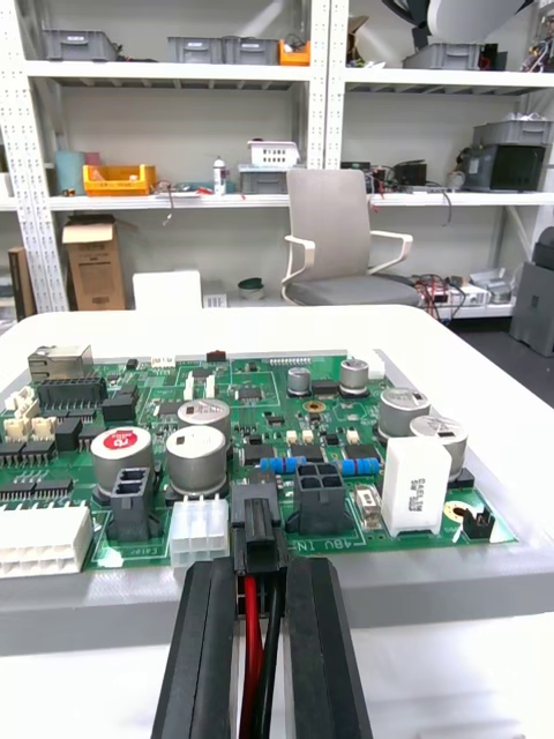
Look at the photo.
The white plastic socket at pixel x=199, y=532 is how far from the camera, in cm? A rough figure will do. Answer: ~11 centimetres
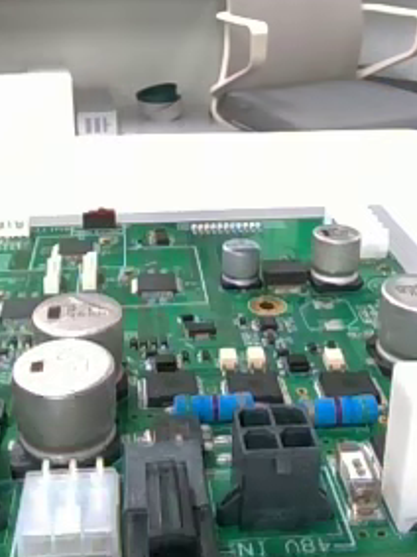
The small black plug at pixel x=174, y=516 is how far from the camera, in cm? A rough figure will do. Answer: ~11 centimetres
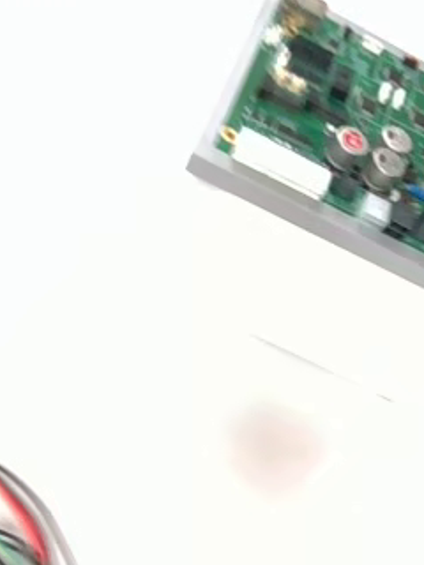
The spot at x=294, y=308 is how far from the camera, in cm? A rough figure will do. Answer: ~47 centimetres
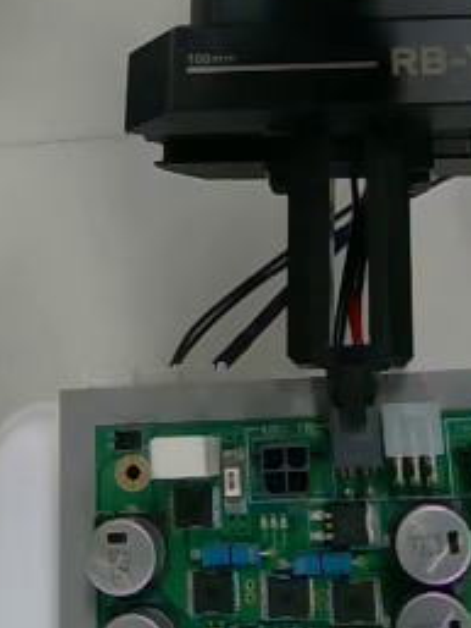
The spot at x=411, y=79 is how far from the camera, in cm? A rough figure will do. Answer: ~23 centimetres
